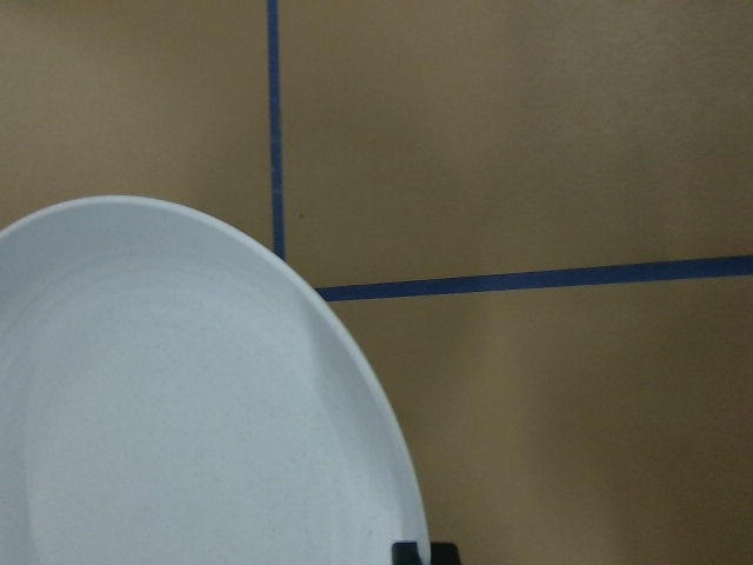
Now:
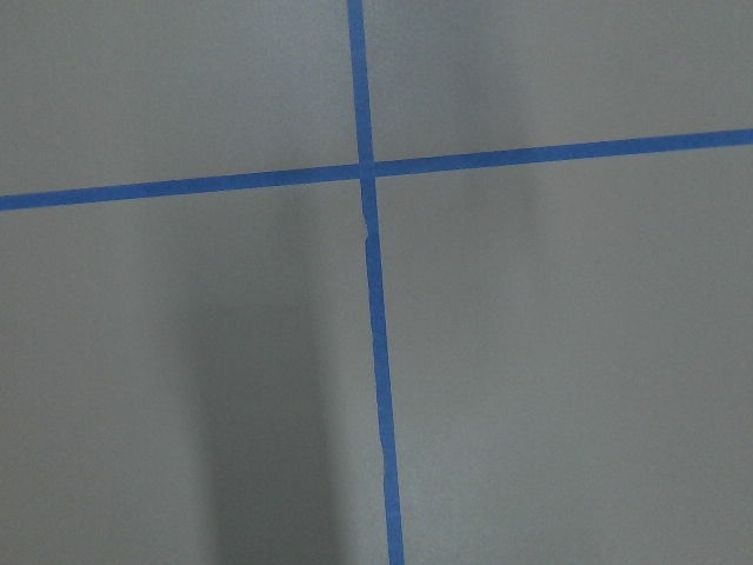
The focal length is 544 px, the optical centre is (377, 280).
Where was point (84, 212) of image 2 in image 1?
[722, 290]
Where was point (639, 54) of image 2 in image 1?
out of view
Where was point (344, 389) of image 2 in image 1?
out of view
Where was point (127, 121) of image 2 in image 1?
out of view
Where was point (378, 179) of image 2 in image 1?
out of view
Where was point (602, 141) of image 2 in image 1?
out of view
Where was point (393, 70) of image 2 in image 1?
out of view
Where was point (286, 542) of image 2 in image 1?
out of view
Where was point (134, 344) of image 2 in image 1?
out of view
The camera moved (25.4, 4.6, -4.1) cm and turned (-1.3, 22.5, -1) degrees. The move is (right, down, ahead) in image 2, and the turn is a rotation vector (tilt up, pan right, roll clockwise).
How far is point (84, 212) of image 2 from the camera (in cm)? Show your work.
Match in image 1: (722, 290)
Lens distortion: small
Without the rotation = (722, 290) rotated by (1.3, -22.5, 1) degrees = (472, 280)
Parallax in x = 472 − 84 = 388 px
Pixels from centre = 472 − 377 = 95 px
Depth = (focal length × move right − pixels from centre × move ahead) / parallax = (544 × 25.4 − 95 × (-4.1)) / 388 = (13817.6 − (-389.5)) / 388 = 14207.1 / 388 = 36.6 cm
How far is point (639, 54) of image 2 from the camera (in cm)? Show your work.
Match in image 1: out of view, so can't triangulate
Depth by eye ≈ 35.4 cm
